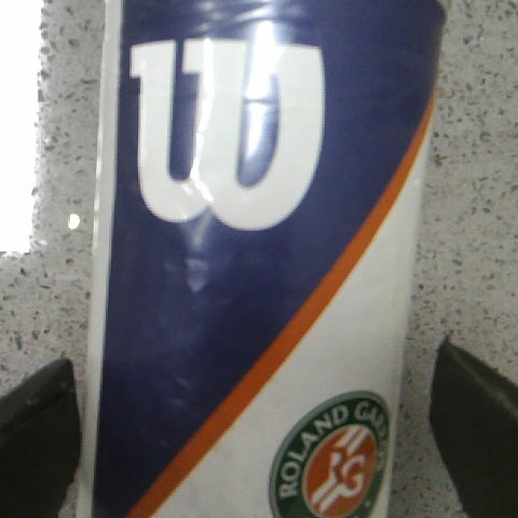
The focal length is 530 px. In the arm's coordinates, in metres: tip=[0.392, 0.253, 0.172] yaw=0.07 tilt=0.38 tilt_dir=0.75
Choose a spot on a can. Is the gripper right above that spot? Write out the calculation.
Can: pixel (249, 216)
Spot straight below the gripper: (259, 392)
Error right in the image ≈ -0.010 m
Error up in the image ≈ 0.041 m
Image right, in the arm's axes = (cos(yaw), sin(yaw)) = (cos(0.07), sin(0.07)) = (0.998, 0.070)
Image up, in the arm's axes = (-sin(yaw), cos(yaw)) = (-0.070, 0.998)
Move = error right × image right + error up × image up = -0.010 × (0.998, 0.070) + 0.041 × (-0.070, 0.998) = (-0.013, 0.040) m
Goal = tip + move = (0.392, 0.253) + (-0.013, 0.040) = (0.379, 0.293) m
Distance to move = √((-0.013)² + 0.040²) = 0.042 m
Lined up (within 0.02 m)? 0.042 ≥ 0.02, so no
